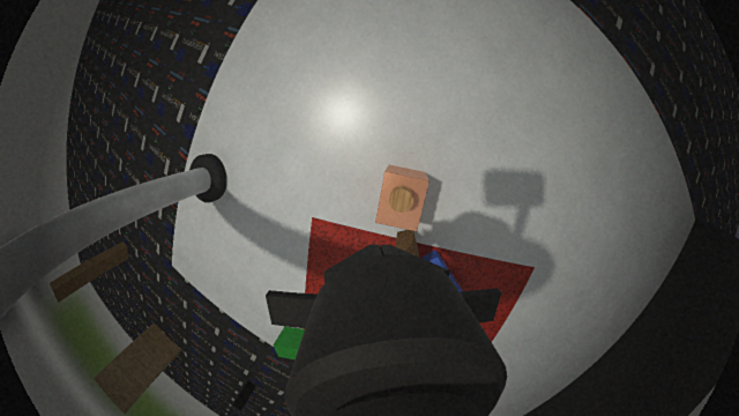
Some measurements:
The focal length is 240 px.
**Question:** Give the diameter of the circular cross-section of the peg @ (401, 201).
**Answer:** 25 millimetres

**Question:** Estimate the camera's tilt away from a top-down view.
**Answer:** 19 degrees

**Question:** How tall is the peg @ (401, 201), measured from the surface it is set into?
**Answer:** 21 millimetres

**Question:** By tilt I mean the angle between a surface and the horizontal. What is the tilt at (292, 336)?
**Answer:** 90 degrees

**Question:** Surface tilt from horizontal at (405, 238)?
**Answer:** 90 degrees

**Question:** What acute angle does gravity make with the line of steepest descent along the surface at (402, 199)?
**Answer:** 90 degrees

